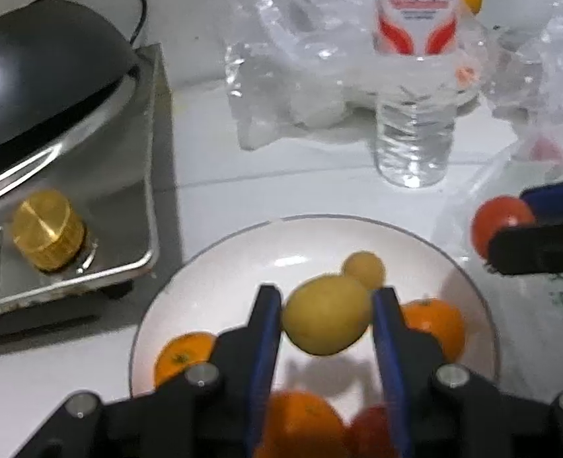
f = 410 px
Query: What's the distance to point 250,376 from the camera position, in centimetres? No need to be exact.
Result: 8 centimetres
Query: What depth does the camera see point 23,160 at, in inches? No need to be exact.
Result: 10 inches
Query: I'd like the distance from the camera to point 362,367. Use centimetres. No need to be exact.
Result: 20 centimetres
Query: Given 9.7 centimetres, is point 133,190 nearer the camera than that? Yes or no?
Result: No
